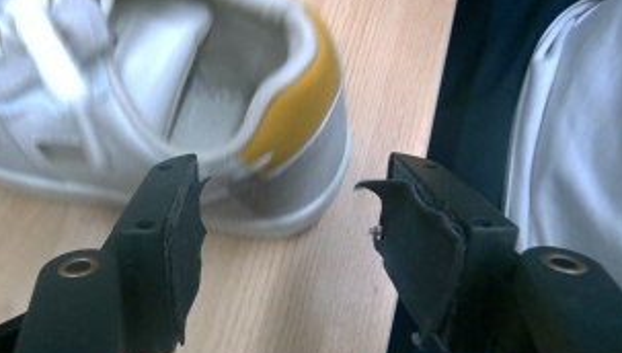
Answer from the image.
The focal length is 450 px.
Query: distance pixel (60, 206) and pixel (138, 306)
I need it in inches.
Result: Approximately 4.0 in
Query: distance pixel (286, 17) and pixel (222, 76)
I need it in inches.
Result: Approximately 1.6 in
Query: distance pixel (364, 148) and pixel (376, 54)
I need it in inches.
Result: Approximately 1.7 in
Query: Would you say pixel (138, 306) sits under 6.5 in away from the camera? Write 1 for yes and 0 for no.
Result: 1
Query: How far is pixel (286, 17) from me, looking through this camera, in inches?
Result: Approximately 4.8 in
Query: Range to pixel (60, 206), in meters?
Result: Approximately 0.155 m
